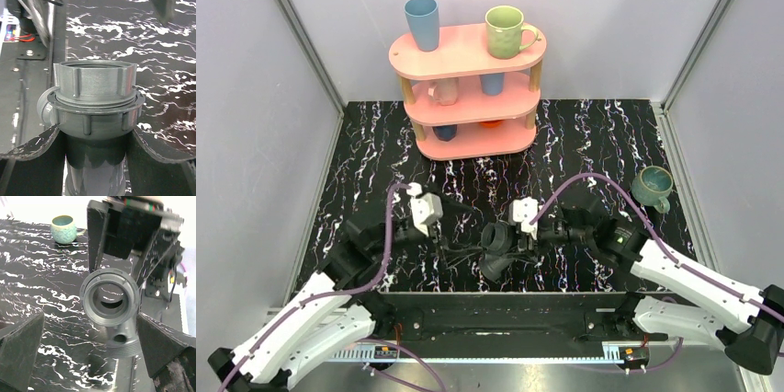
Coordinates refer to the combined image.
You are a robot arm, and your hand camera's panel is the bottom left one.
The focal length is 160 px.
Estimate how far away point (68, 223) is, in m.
0.657
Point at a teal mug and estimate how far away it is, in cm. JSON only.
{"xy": [64, 228], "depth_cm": 60.3}
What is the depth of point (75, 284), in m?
0.537
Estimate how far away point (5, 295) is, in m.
0.511
